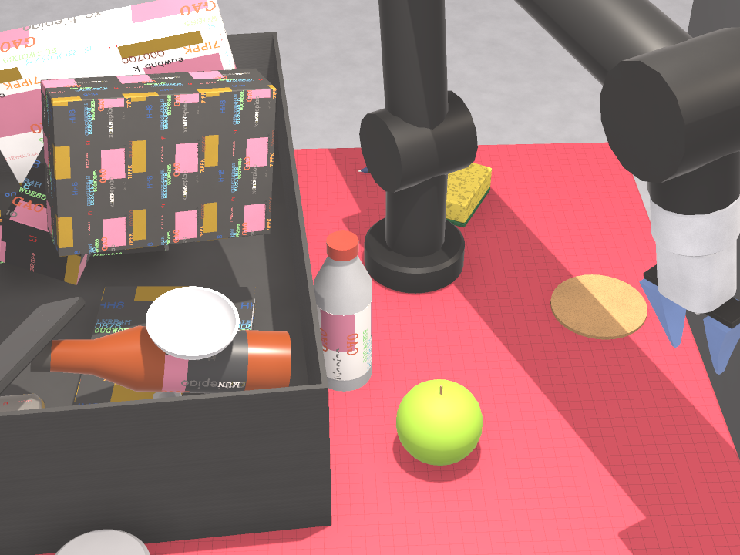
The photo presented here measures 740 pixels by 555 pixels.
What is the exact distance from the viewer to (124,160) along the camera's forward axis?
3.611 feet

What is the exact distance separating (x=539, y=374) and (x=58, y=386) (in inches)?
18.89

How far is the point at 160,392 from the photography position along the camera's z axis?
113.3 cm

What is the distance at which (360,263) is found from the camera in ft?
3.74

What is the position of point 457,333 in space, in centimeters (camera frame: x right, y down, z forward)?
(9.2, 5.9, 127.5)

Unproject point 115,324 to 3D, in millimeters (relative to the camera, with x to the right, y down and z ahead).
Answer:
(-262, 48, 1251)

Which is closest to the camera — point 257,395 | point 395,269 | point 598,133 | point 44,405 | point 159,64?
point 257,395

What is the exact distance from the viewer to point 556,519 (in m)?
1.08

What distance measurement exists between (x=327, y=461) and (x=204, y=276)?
38.3cm

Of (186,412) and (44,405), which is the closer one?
(186,412)

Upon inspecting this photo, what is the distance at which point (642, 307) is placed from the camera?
51.30 inches

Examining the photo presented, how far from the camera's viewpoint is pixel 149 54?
120.5cm

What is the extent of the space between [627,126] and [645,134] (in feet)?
0.06

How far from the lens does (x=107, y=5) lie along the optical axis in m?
3.50

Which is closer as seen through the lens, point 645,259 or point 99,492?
point 99,492

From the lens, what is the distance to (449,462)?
1.11 meters

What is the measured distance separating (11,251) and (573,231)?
2.058ft
